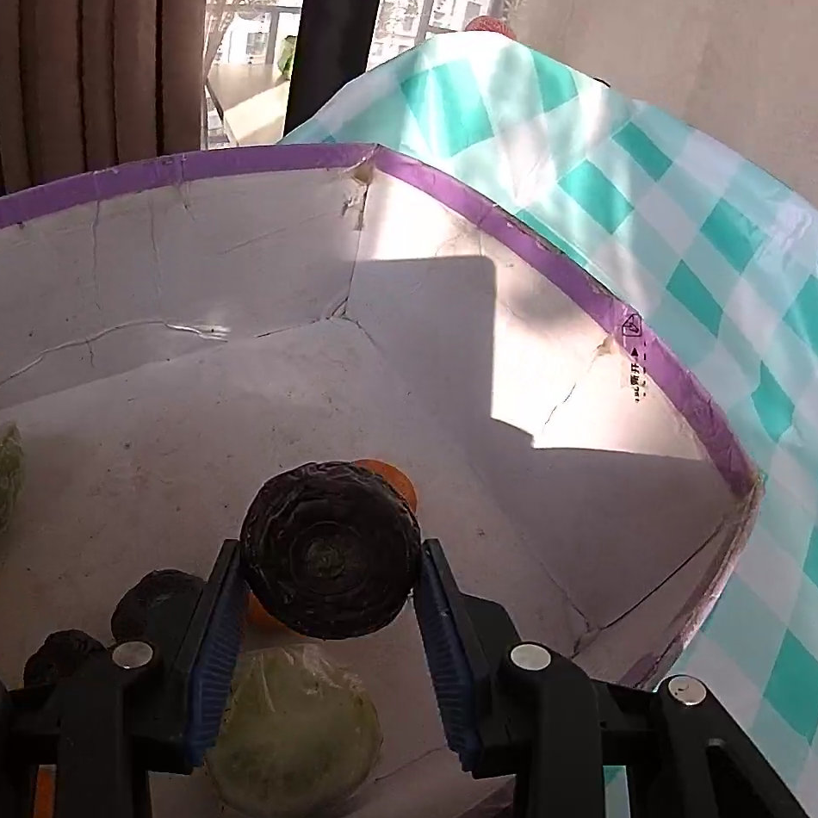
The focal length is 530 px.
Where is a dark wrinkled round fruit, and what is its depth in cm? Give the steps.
Pixel: (330, 550)
Edge pixels: (241, 550), (420, 550)
Span in the image = 420 - 241 = 179 px
Actual span ~ 3.9 cm
Depth = focal length * actual span / span in the image = 530 * 3.9 / 179 = 11.5 cm
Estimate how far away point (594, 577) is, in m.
0.206
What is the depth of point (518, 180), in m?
0.323
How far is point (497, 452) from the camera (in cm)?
25.3
